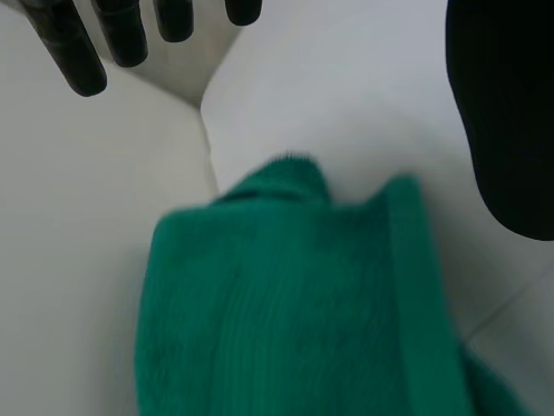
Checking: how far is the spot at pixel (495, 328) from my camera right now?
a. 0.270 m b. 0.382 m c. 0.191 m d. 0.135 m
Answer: c. 0.191 m
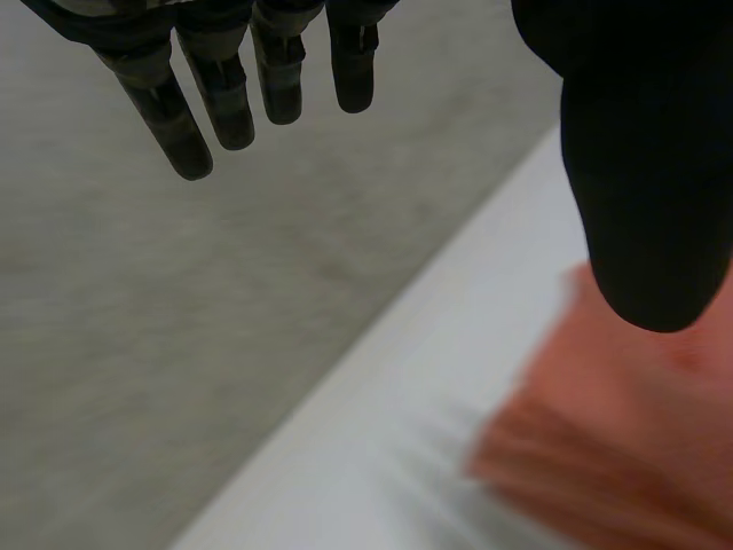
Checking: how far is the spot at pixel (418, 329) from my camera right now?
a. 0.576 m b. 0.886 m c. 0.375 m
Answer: a. 0.576 m
